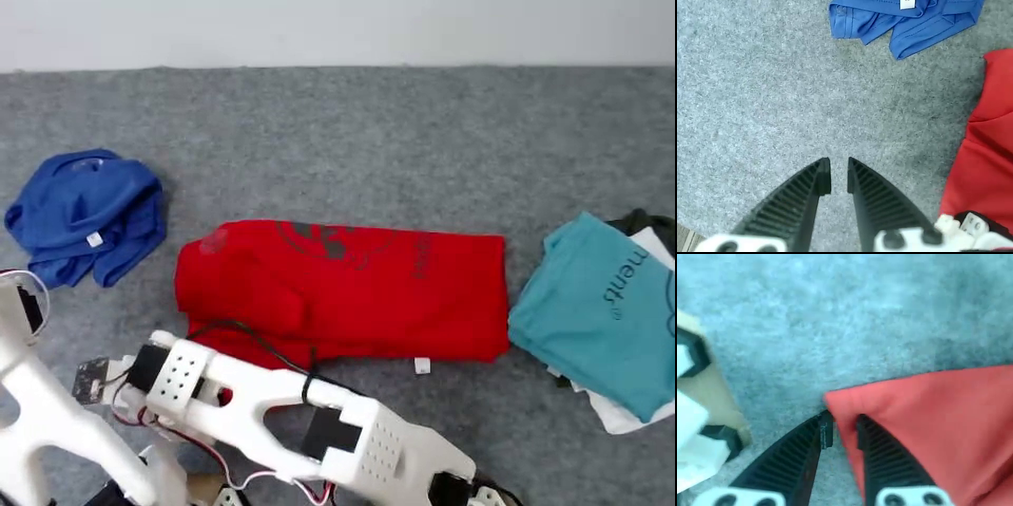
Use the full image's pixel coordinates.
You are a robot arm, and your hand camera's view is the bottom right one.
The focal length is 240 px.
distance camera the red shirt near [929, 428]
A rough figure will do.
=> It's 15cm away.
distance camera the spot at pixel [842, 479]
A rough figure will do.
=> It's 17cm away.
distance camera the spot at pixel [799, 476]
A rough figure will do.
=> It's 9cm away.
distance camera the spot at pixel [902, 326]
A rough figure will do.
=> It's 13cm away.
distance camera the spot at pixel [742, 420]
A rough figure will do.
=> It's 15cm away.
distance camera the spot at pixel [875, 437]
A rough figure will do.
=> It's 11cm away.
